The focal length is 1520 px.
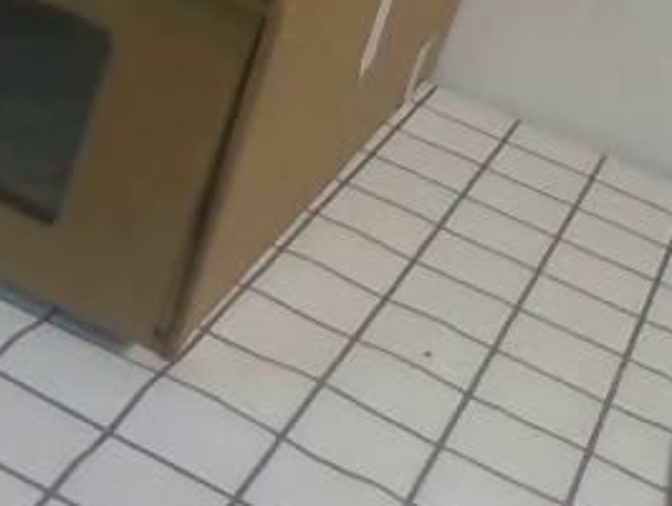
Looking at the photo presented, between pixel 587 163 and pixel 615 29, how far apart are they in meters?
0.07

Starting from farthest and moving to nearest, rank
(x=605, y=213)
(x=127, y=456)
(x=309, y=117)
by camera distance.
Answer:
(x=605, y=213), (x=309, y=117), (x=127, y=456)

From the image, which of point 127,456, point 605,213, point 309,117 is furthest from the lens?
point 605,213

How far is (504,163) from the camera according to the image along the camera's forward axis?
2.523 feet

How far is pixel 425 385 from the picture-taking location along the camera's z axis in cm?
57.8

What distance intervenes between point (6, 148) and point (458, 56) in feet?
1.19

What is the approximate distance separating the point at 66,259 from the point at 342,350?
116 millimetres

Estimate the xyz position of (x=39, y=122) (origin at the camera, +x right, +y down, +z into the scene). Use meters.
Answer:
(-0.101, -0.044, 0.512)

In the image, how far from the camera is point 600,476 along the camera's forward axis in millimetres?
562

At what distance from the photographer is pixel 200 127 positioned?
490 millimetres

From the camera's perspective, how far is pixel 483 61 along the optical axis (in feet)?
2.71

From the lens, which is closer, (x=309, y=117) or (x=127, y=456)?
(x=127, y=456)

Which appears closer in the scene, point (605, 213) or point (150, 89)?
point (150, 89)

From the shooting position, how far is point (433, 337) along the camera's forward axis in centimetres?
60.7

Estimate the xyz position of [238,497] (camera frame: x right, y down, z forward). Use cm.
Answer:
(-3.1, 7.8, 48.9)

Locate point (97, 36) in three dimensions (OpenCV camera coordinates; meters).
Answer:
(-0.078, -0.071, 0.492)

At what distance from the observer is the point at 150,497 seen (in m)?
0.48

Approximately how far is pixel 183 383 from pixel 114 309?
1.38 inches

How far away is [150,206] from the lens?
1.664 feet

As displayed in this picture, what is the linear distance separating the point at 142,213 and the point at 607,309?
0.804 ft

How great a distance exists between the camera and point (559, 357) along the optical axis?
0.62 metres

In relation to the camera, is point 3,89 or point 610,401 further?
point 610,401

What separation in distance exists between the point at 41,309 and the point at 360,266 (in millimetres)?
151
